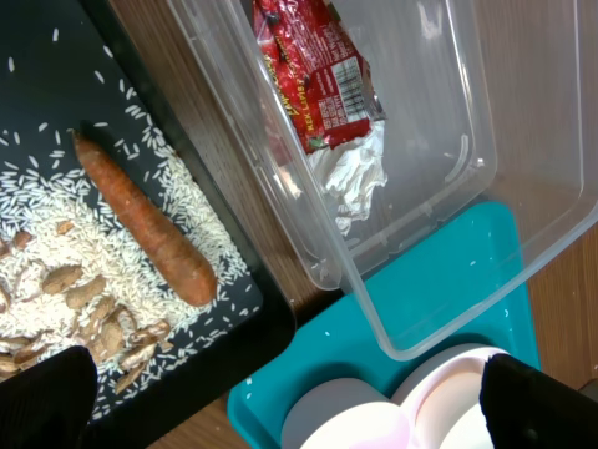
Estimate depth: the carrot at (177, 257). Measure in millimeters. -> 244 millimeters
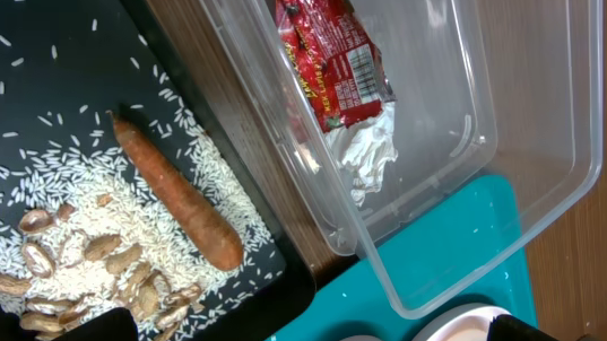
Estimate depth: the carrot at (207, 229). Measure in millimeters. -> 244 millimeters
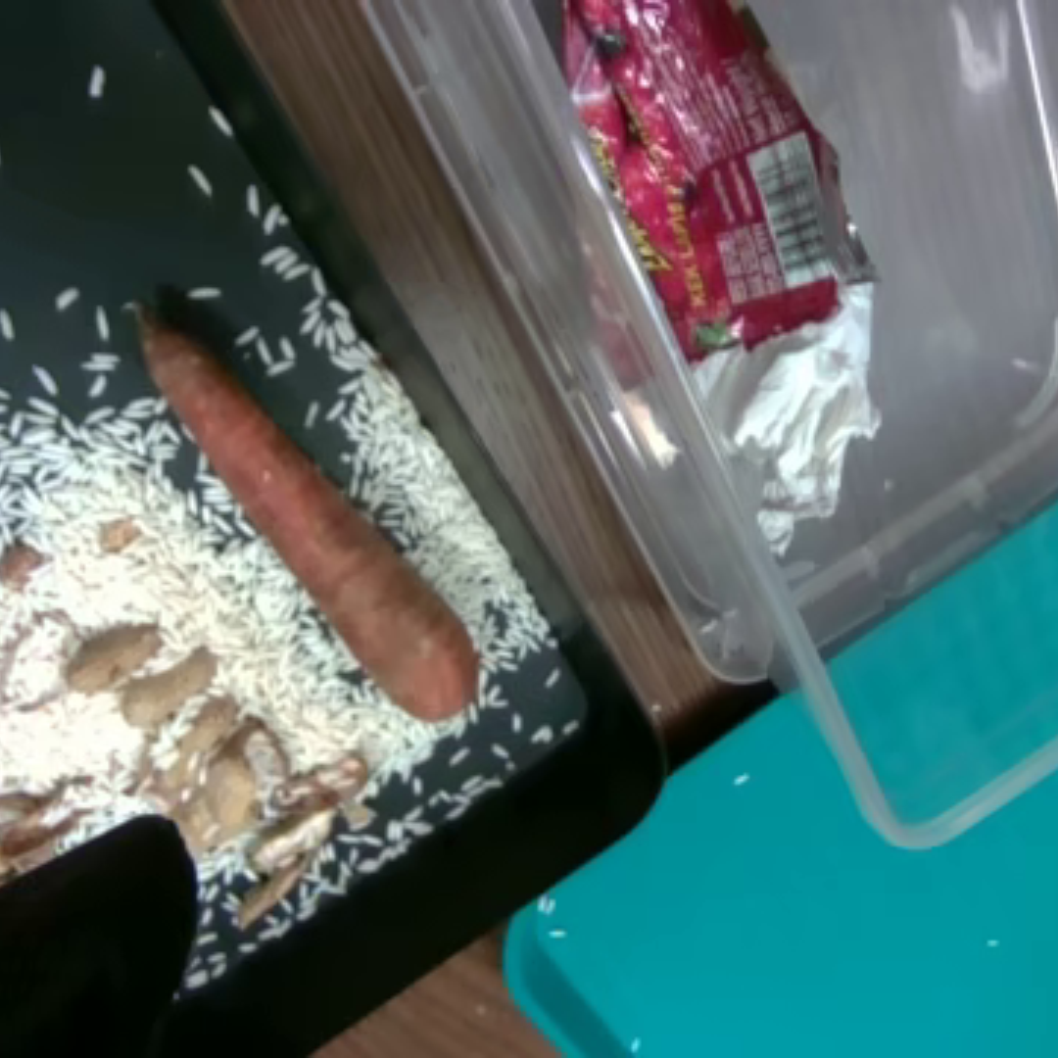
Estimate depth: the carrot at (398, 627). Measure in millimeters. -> 246 millimeters
